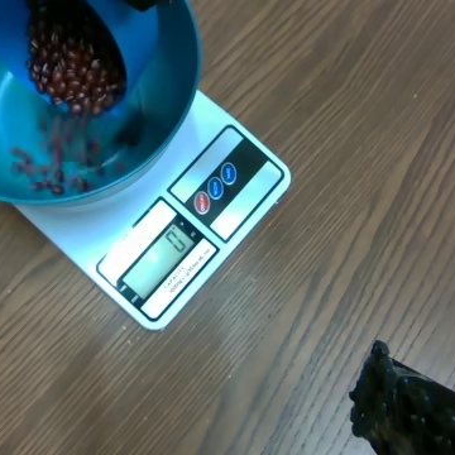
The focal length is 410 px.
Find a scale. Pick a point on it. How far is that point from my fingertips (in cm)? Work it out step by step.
Where the fingertips would meet: at (165, 373), depth: about 9.5 cm
Scale: at (149, 239), depth: about 28.3 cm
Forward = object depth - fingertip depth = 28.3 - 9.5 = 18.8 cm
Right of the fingertips: about -1.3 cm
Down from the fingertips: about -2.6 cm
Total distance = sqrt(forward^2 + right^2 + down^2) = sqrt(18.8^2 + (-1.3)^2 + (-2.6)^2) = 19.0 cm
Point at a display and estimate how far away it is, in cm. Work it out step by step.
Location: (149, 271)
Edges: (133, 289), (184, 232)
Apparent size = sqrt((184 - 133)^2 + (289 - 232)^2) = 76 px
Physical size: about 5.3 cm
Depth = focal length * physical size / apparent size = 410 * 5.3 / 76 = 28.6 cm
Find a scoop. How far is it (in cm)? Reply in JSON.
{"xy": [127, 20], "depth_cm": 18.4}
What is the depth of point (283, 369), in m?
0.284
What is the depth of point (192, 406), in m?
0.280
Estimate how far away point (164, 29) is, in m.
0.252
